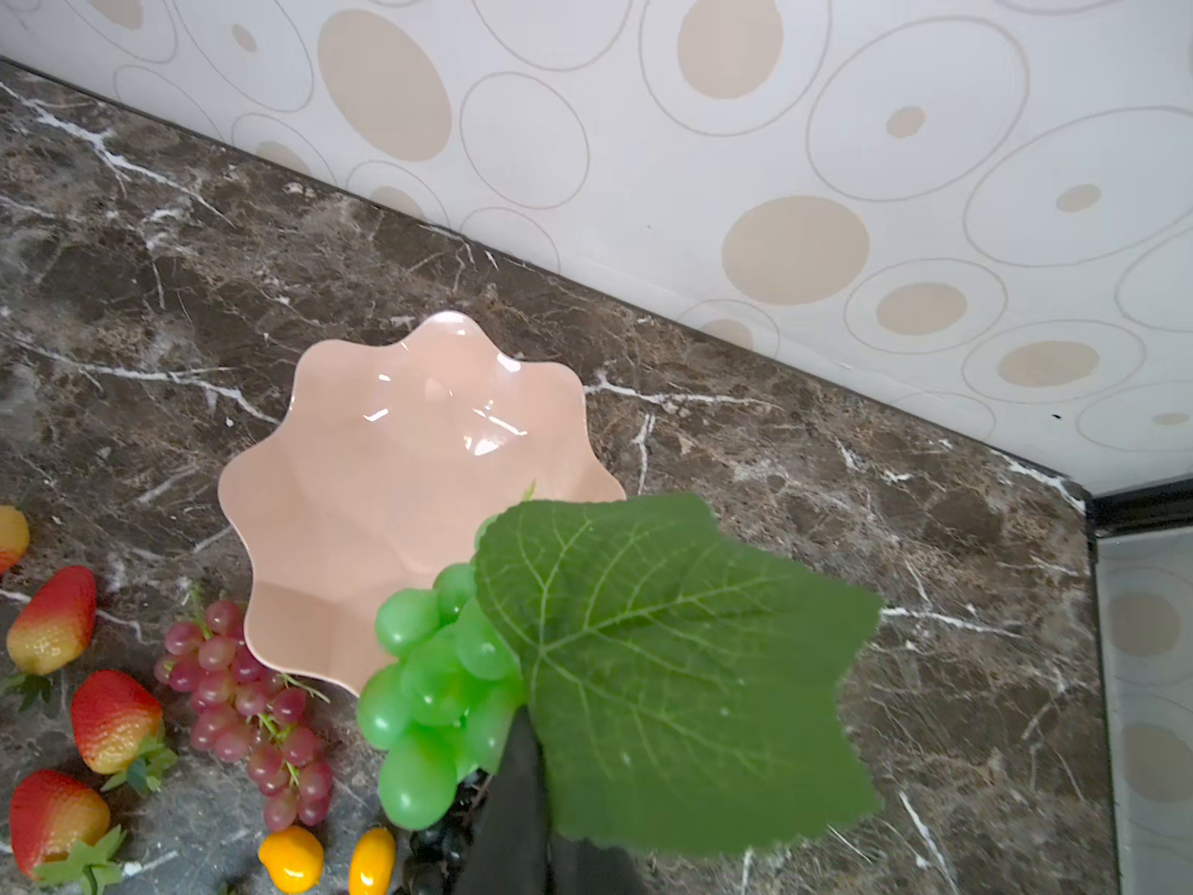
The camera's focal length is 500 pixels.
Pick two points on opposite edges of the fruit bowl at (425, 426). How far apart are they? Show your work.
Physical size ≈ 23.5 cm
Edges: (253, 579), (549, 362)
Size in the image = √((549 - 253)² + (579 - 362)²) = 367 px
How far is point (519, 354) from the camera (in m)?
0.440
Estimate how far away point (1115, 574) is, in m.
0.499
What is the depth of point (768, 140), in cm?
32.6
